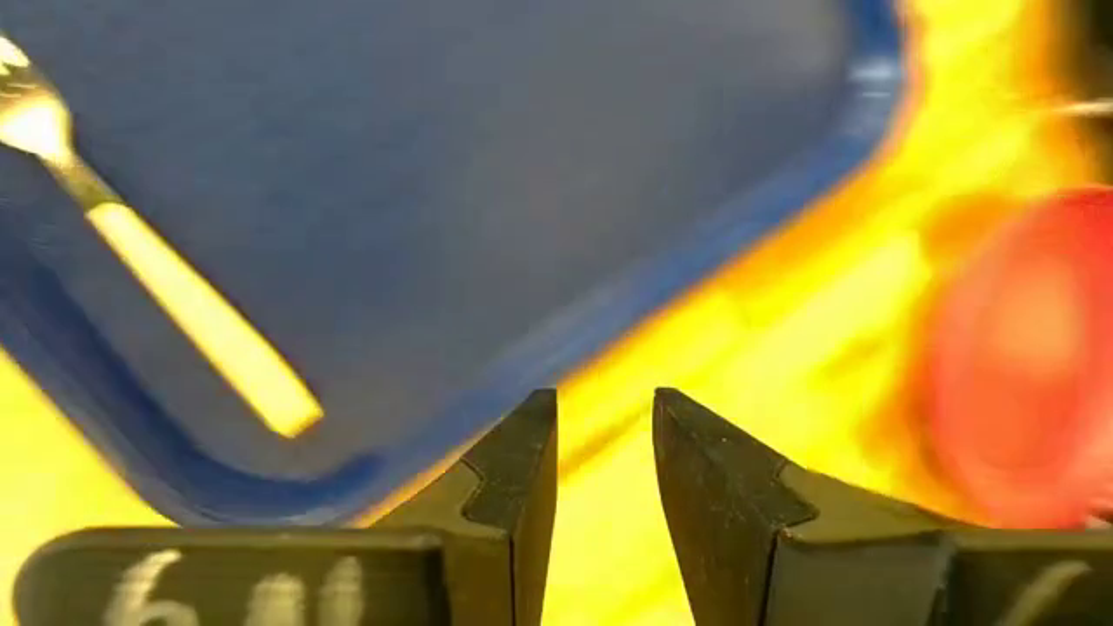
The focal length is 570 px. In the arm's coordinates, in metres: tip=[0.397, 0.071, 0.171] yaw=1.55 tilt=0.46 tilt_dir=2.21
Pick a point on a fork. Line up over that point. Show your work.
Fork: at (37, 124)
Going straight down, the gripper lands at: (451, 331)
Offset right in the image: about -0.153 m
Offset up in the image: about 0.083 m
Image right, in the arm's axes = (cos(yaw), sin(yaw)) = (cos(1.55), sin(1.55)) = (0.021, 1.000)
Image up, in the arm's axes = (-sin(yaw), cos(yaw)) = (-1.000, 0.021)
Move = offset right * image right + offset up * image up = -0.153 * (0.021, 1.000) + 0.083 * (-1.000, 0.021) = (-0.086, -0.151) m
New position = tip + move = (0.397, 0.071) + (-0.086, -0.151) = (0.311, -0.080) m
Distance to move = sqrt((-0.086)^2 + (-0.151)^2) = 0.174 m
Lined up before the move (within 0.02 m)? 0.174 >= 0.02, so no
